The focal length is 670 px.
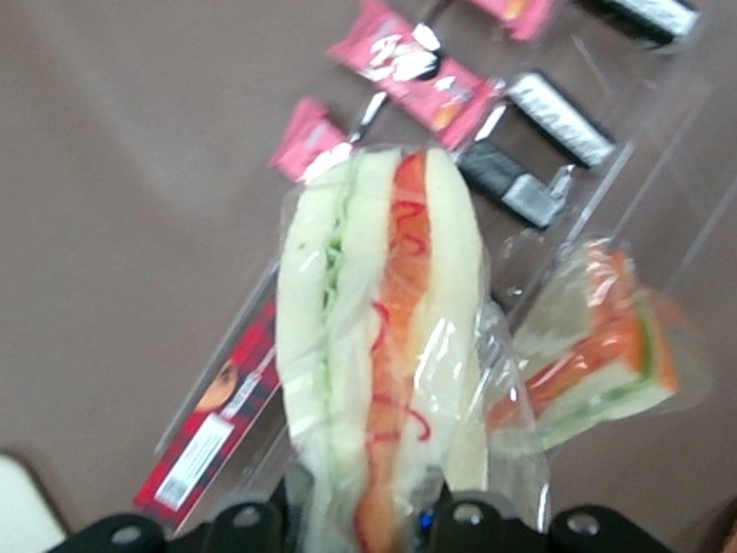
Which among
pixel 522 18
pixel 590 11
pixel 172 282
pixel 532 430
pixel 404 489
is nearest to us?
pixel 404 489

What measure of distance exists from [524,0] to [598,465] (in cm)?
40.1

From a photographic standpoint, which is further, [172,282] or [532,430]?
[172,282]

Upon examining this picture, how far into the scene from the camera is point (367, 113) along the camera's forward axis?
0.56 m

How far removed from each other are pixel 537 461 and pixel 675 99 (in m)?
0.42

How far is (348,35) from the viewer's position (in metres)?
0.55

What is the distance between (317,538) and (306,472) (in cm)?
1.4

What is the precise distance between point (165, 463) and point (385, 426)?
15.98 inches

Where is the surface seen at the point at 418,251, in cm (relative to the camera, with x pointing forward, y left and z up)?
(16.7, -1.2, 0.6)

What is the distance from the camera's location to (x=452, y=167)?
18.7 cm

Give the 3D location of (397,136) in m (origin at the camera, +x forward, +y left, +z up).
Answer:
(0.559, -0.025, 0.119)

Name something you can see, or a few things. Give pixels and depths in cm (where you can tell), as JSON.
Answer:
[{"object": "sandwich", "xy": [376, 366], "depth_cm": 14.8}, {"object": "acrylic display rack", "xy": [617, 157]}]

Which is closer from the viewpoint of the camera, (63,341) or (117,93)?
(117,93)

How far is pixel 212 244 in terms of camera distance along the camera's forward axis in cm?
59.0

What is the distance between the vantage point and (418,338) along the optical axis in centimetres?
15.0

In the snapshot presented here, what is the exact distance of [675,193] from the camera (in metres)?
0.55

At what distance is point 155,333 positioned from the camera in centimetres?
60.7

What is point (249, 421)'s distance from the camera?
0.49 m
